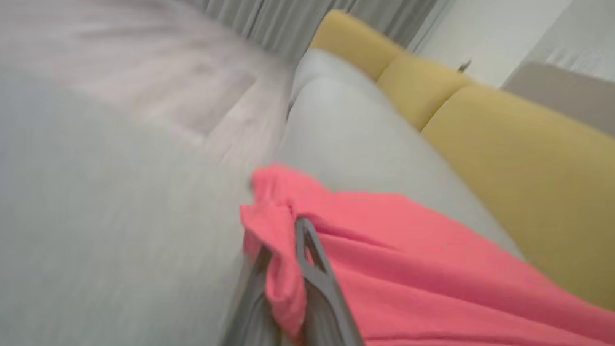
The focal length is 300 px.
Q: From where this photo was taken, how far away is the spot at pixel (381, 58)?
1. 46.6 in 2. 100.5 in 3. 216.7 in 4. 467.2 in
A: 2.
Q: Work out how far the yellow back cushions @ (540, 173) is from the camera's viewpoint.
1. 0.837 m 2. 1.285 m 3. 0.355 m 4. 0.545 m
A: 1.
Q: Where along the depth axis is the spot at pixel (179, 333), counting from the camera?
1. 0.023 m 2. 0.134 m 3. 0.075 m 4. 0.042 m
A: 2.
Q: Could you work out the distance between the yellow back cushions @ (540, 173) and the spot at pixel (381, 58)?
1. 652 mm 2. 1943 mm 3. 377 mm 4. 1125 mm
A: 2.
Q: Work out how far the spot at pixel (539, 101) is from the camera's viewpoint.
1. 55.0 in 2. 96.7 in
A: 1.
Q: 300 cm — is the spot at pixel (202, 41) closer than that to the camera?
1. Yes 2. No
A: 1.
